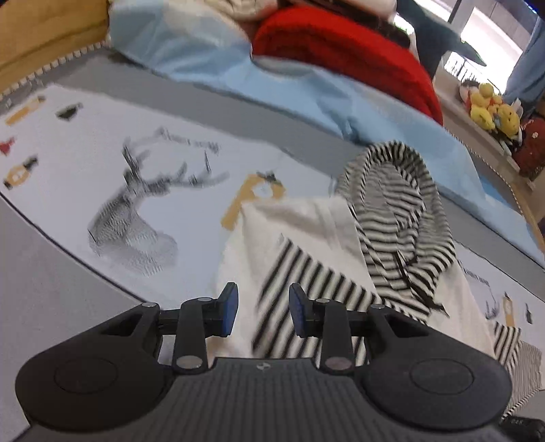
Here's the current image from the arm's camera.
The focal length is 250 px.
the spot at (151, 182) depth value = 32 cm
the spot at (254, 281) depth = 27 cm
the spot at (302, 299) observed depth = 11 cm
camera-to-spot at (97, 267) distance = 23 cm
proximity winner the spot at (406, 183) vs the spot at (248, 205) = The spot at (248, 205)
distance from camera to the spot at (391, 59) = 45 cm
